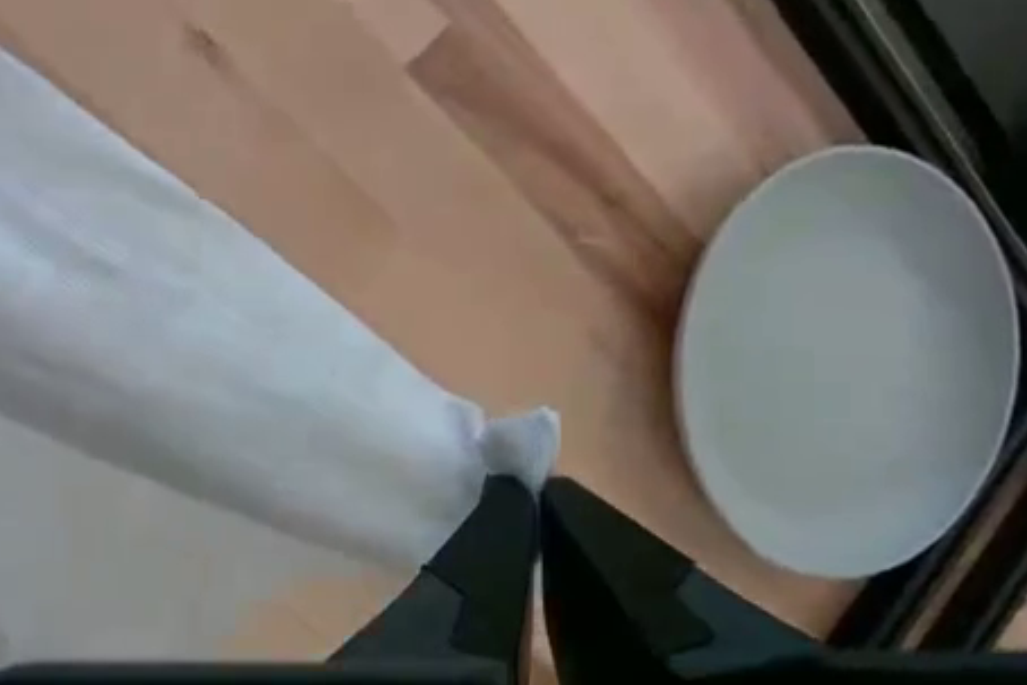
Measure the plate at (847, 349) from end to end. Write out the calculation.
Real size: about 19.7 cm
Edges: (848, 148), (848, 577)
Apparent size = 577 - 148 = 429 px
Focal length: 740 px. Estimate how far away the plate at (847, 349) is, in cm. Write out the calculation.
Distance = focal length * real size / apparent size = 740 * 19.7 / 429 = 34.0 cm
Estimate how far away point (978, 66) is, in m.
1.411
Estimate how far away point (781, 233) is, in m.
0.338
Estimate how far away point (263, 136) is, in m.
0.268
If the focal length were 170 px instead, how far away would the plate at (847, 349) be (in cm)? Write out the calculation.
Distance = focal length * real size / apparent size = 170 * 19.7 / 429 = 7.8 cm
